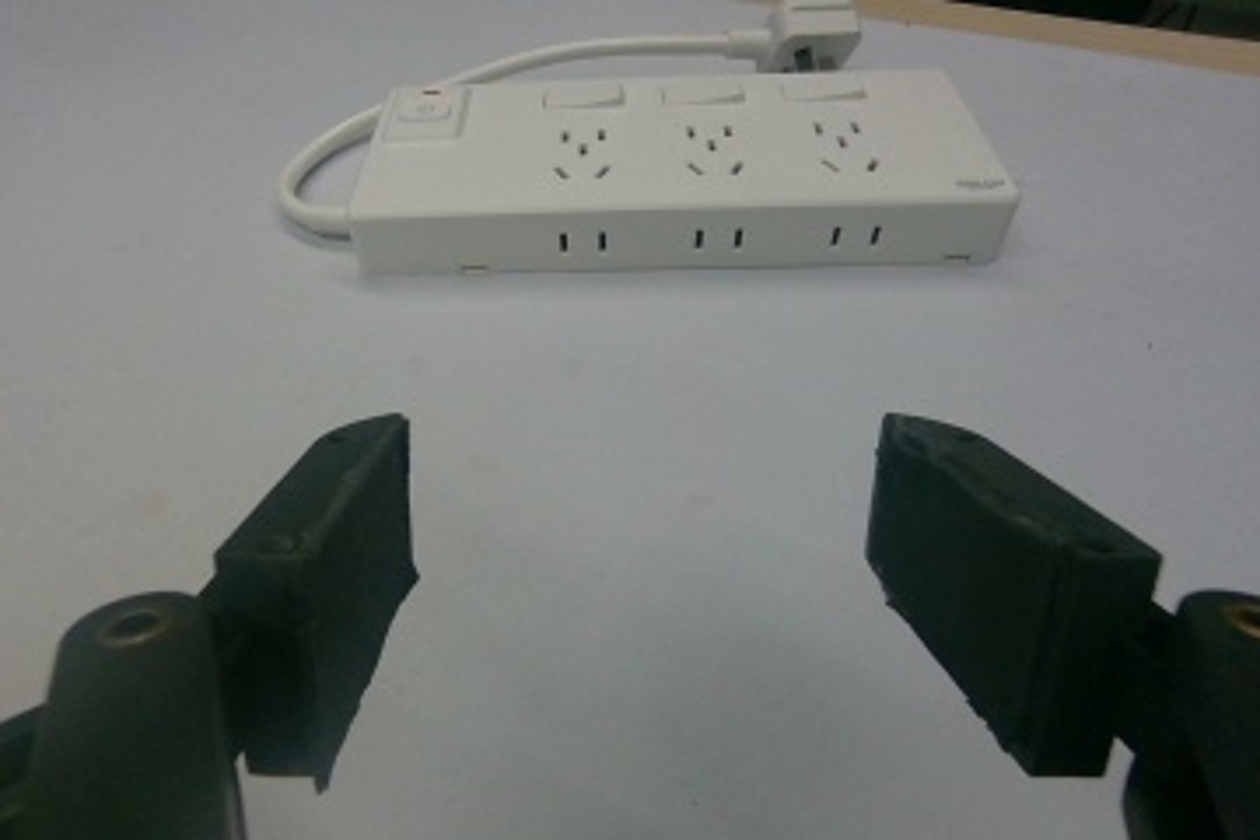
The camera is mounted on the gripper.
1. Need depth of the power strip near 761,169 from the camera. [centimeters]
24.9
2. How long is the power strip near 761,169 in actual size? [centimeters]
21.0
